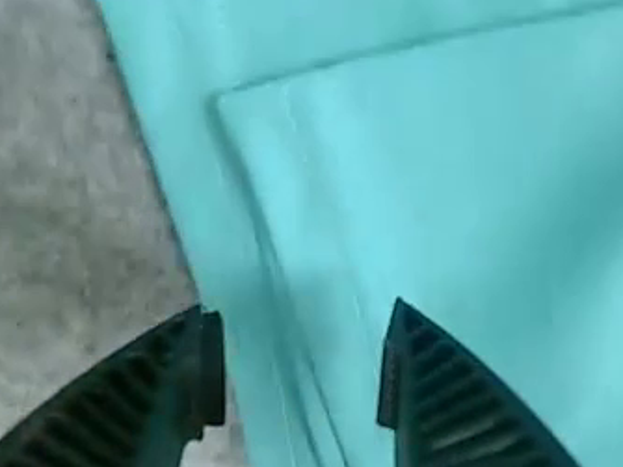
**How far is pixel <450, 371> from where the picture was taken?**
Close to 0.117m.

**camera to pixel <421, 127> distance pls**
0.129m, roughly.

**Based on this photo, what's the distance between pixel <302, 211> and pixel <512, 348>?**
Somewhere around 0.045m.

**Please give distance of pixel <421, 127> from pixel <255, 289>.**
About 0.040m, straight-line.

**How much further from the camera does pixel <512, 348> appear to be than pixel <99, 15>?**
Looks like 0.026m.

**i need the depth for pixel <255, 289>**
Its depth is about 0.144m.

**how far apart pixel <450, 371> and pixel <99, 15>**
Just about 0.071m.

